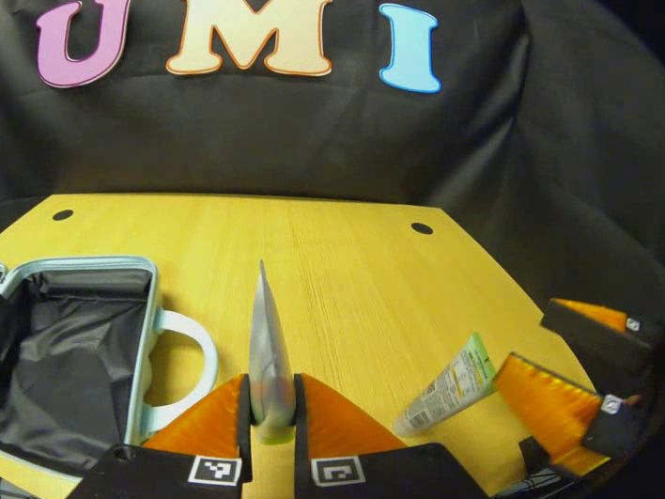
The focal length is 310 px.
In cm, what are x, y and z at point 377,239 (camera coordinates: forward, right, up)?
(59.5, 9.0, 2.3)

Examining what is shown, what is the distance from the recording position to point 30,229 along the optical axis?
0.405 m

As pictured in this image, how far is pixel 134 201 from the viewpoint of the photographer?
1.909 ft

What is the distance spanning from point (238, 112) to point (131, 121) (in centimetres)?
24.2

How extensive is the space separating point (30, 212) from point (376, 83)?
0.916m

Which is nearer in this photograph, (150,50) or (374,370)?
(374,370)

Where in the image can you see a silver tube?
(269, 350)

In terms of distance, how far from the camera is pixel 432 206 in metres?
0.817

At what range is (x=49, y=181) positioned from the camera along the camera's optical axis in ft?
1.647

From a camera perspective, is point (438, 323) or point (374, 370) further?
point (438, 323)

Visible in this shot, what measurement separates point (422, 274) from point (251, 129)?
18.73 inches

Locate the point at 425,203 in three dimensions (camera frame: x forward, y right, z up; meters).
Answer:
(0.807, 0.262, 0.144)

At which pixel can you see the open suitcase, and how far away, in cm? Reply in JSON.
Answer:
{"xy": [34, 359], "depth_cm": 19.0}

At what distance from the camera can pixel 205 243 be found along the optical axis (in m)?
0.484

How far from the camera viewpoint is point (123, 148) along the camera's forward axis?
52.4 cm

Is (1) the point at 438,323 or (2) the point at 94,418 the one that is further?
(1) the point at 438,323

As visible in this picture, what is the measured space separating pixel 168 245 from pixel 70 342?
265 mm

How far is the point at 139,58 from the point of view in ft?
1.307

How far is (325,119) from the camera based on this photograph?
1.979 feet
